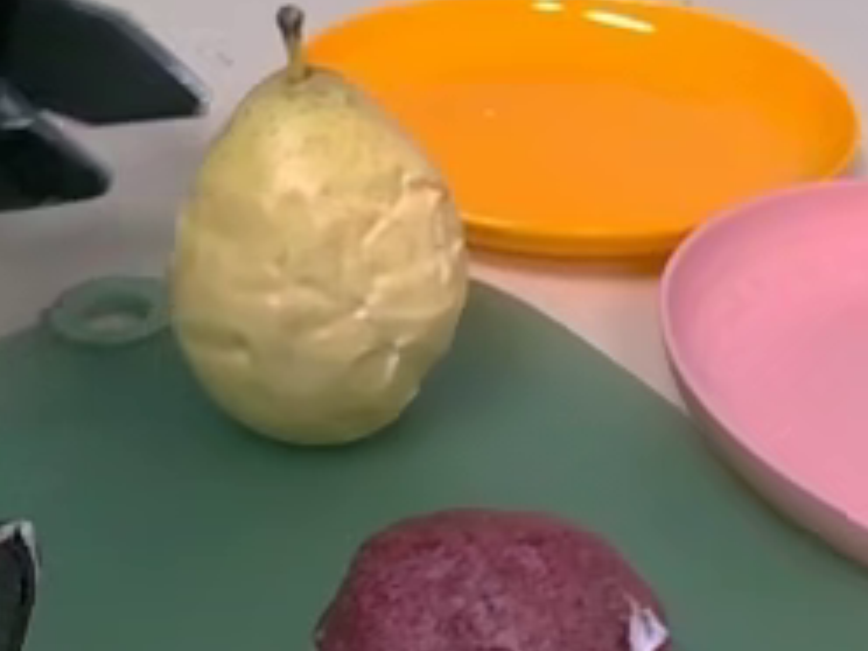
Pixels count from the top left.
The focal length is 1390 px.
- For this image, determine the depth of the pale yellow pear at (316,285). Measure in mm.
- 299 mm.
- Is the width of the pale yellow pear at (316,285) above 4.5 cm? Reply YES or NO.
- YES.
